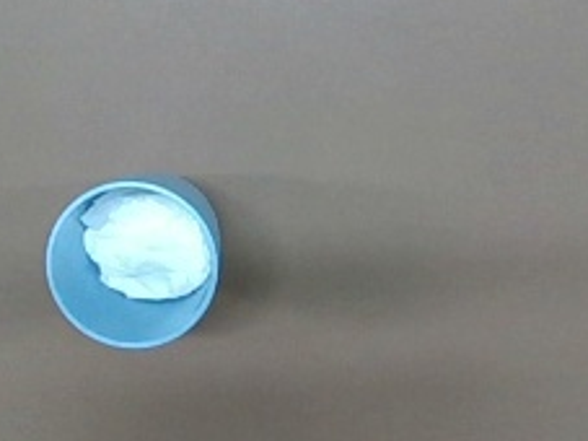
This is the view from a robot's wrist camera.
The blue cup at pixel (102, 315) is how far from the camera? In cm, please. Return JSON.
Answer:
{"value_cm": 49.4}
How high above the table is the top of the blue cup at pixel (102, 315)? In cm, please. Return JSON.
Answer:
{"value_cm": 8.2}
